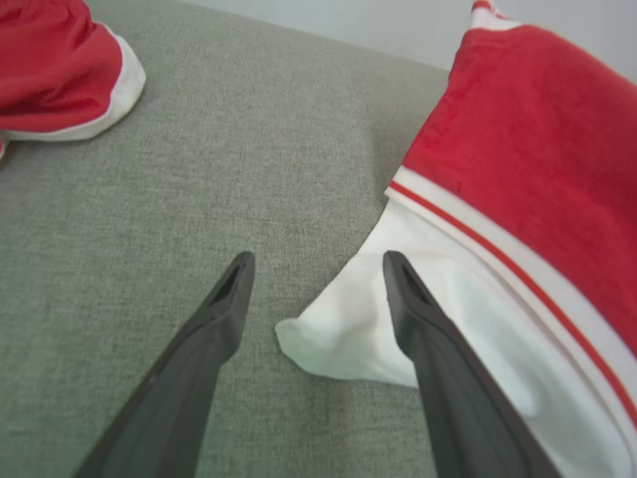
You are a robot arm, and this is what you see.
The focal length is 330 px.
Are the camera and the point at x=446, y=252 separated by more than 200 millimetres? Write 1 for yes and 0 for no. 0
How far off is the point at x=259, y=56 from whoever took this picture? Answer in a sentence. The distance between the lens and the point at x=259, y=56 is 223 millimetres.
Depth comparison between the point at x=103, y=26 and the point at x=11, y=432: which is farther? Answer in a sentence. Checking the point at x=103, y=26 against the point at x=11, y=432, the farther from the camera turns out to be the point at x=103, y=26.
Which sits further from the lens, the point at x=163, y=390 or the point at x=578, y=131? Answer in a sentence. Measured from the camera, the farther of the point at x=578, y=131 and the point at x=163, y=390 is the point at x=578, y=131.
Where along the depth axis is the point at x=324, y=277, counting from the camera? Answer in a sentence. The distance between the lens and the point at x=324, y=277 is 136 millimetres.
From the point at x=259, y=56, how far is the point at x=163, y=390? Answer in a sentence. The vector from the point at x=259, y=56 to the point at x=163, y=390 has a length of 226 millimetres.
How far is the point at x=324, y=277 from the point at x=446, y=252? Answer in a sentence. Taking depth into account, the point at x=324, y=277 and the point at x=446, y=252 are 56 millimetres apart.
